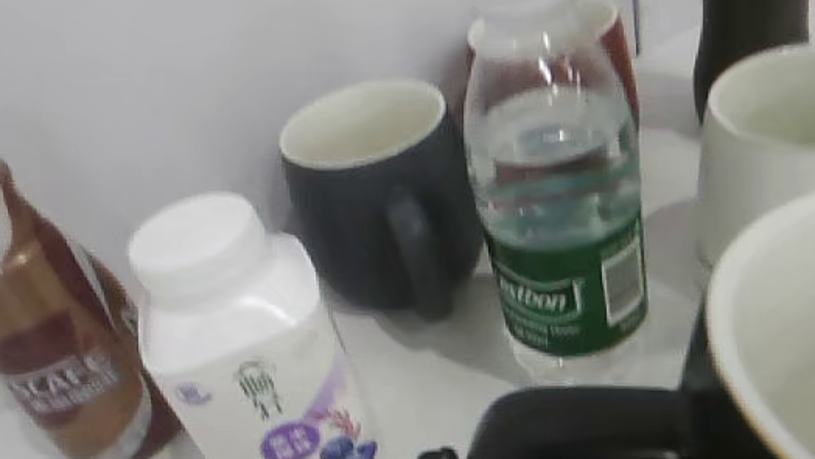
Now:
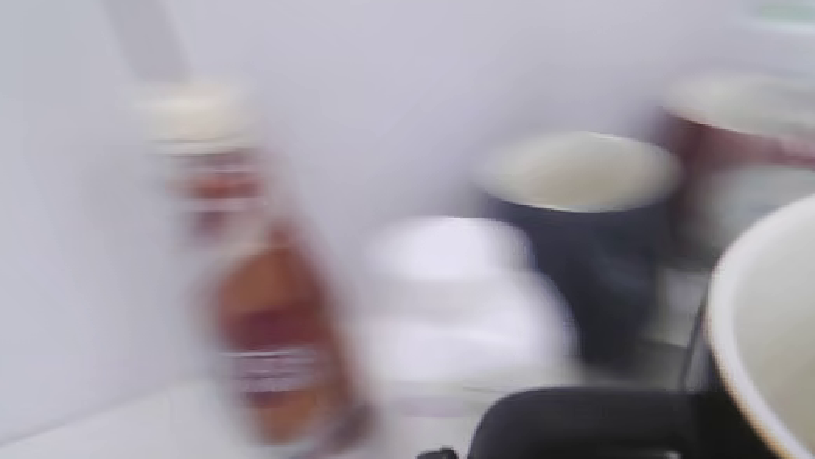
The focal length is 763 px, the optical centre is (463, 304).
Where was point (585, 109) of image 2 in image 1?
[369, 57]
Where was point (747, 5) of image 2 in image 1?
out of view
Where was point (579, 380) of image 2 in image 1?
[401, 330]
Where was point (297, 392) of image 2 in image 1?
[96, 401]
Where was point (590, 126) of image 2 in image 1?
[378, 74]
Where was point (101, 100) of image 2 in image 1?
out of view
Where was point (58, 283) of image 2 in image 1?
out of view
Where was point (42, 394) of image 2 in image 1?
out of view
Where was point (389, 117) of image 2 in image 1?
[154, 95]
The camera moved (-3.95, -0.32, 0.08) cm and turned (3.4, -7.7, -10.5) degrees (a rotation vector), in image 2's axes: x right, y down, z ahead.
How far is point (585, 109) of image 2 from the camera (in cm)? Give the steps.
Match in image 1: (369, 57)
Lens distortion: small
Without the rotation = (369, 57) rotated by (-3.4, 7.7, 10.5) degrees = (514, 103)
Shift in x = 514 - 585 = -71 px
Pixels from centre = 514 - 463 = 51 px
Depth = (focal length × move right - pixels from centre × move ahead) / shift = (763 × (-3.95) - 51 × 0.08) / (-71) = (-3013.85 - 4.08) / (-71) = -3017.93 / (-71) = 42.5 cm
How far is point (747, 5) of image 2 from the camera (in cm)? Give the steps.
Match in image 1: out of view, so can't triangulate
Estimated depth ≈ 44.3 cm
